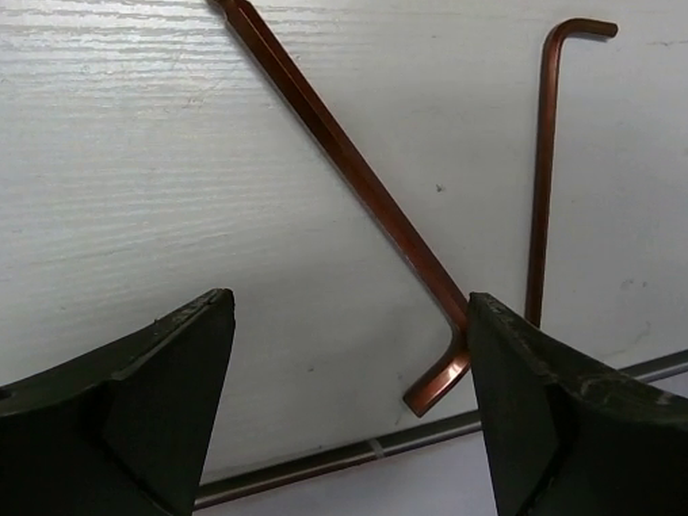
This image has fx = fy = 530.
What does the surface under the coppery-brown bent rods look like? It is a pale, whitish-grey flat surface with a faint wood-like grain and a few small marks.
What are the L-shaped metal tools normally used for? Turning hex socket screws
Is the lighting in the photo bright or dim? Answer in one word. Dim
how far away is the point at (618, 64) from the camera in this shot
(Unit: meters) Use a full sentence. The point at (618, 64) has a depth from the camera of 0.23 m.
